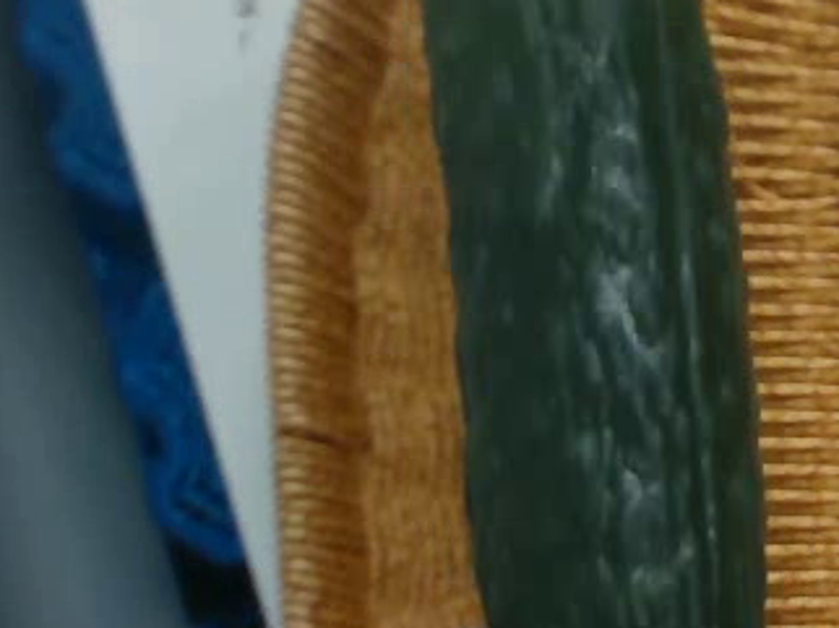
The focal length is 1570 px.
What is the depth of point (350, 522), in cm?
29.0
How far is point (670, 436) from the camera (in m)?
0.15
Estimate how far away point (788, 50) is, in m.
0.32
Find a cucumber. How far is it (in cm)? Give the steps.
Location: (608, 379)
Endpoints: (465, 399), (751, 371)
Size in pixels = √((751 − 465)² + (399 − 371)²) = 287 px
True size ≈ 2.9 cm
Distance from the camera = focal length × true size ÷ size in pixels = 1570 × 2.9 ÷ 287 = 15.9 cm
